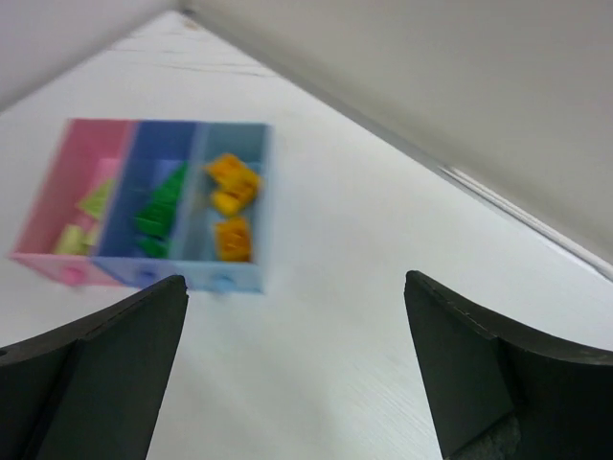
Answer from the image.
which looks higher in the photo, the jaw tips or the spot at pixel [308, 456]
the jaw tips
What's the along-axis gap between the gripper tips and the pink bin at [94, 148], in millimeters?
283
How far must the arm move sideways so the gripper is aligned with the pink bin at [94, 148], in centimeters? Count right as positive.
-24.7
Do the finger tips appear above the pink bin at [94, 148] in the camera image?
no
